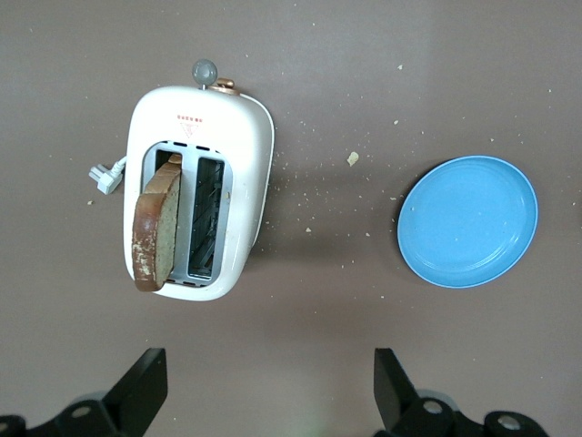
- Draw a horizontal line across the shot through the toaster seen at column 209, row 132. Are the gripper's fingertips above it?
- No.
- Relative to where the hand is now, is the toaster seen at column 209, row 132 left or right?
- I'm going with left.
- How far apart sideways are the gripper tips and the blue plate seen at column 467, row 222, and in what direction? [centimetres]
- Estimate: 26.7 centimetres to the right.
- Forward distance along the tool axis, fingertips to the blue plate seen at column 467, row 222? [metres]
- Around 0.359 metres forward.
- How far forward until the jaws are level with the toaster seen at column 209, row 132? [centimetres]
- 17.5 centimetres more.
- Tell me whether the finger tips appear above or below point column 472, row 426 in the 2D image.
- The finger tips appear above point column 472, row 426 in the 2D image.
